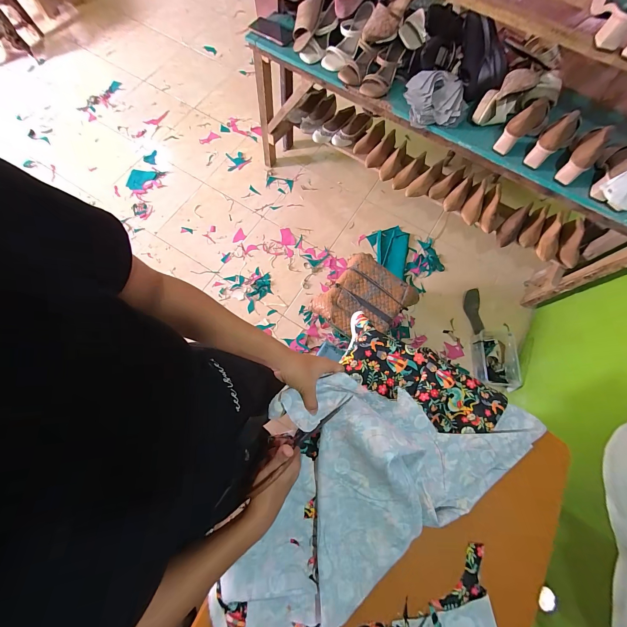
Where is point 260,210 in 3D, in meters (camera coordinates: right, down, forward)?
(-0.296, -0.573, 1.557)

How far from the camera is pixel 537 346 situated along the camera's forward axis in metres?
1.25

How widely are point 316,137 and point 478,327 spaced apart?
1212mm

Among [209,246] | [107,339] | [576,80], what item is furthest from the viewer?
[209,246]

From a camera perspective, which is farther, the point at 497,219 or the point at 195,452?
the point at 497,219

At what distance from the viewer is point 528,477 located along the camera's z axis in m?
0.61

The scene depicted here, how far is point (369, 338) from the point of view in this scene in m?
0.59

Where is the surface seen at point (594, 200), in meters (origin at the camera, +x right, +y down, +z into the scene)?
(0.859, -0.346, 0.859)

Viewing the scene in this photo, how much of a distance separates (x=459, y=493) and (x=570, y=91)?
1394 mm

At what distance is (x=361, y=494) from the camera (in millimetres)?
461

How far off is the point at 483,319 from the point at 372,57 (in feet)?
3.85

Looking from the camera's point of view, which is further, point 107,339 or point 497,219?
point 497,219

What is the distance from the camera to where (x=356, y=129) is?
1.37 meters

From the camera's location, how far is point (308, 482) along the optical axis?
479 millimetres

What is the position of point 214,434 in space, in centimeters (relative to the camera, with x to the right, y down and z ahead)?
(-15.4, 18.9, 43.8)

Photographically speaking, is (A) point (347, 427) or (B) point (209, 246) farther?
(B) point (209, 246)

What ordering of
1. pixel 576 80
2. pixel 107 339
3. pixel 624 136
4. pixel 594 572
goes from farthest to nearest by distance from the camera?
pixel 576 80, pixel 624 136, pixel 594 572, pixel 107 339

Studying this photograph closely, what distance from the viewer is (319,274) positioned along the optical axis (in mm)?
1431

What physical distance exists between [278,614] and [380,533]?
212 millimetres

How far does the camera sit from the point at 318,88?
1.35 metres

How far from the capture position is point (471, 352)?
1.31 meters

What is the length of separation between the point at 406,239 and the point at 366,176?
431mm

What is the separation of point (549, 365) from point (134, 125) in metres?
2.58
